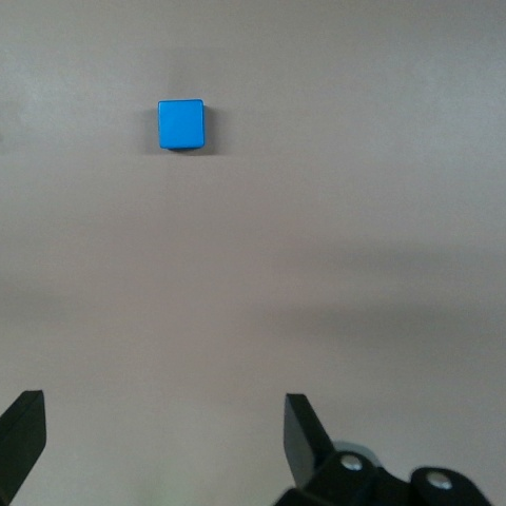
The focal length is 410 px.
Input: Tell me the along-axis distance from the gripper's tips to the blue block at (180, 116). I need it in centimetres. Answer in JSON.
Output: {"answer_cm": 29.6}
